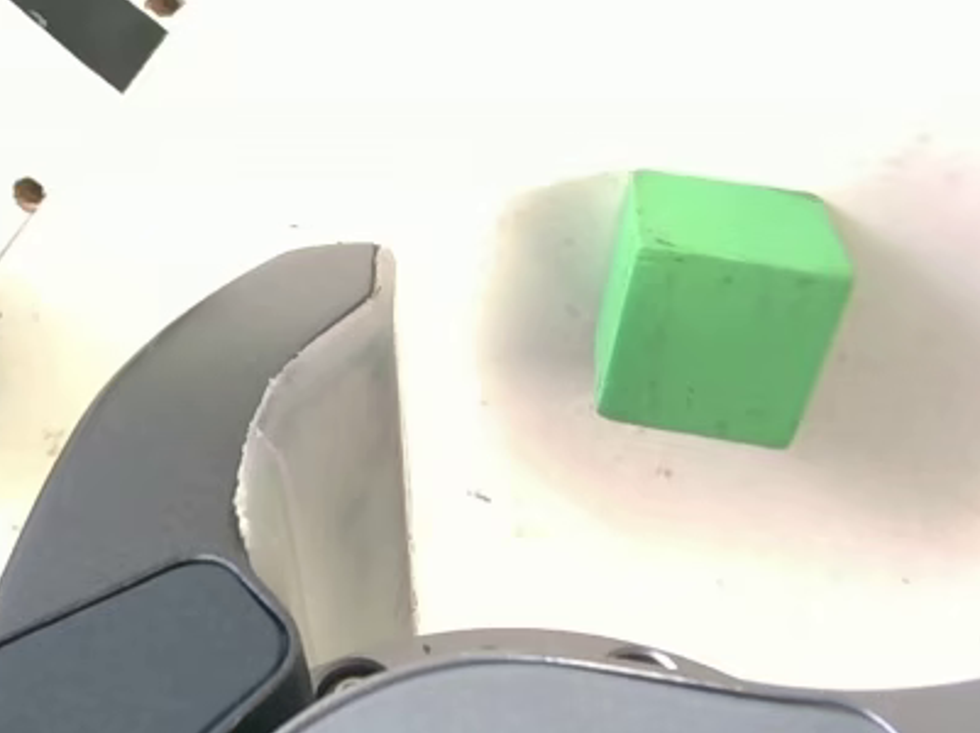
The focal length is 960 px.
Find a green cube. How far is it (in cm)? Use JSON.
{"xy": [727, 291], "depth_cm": 17.6}
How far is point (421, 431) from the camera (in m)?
0.258
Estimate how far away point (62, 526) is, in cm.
7.8
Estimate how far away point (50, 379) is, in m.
0.272
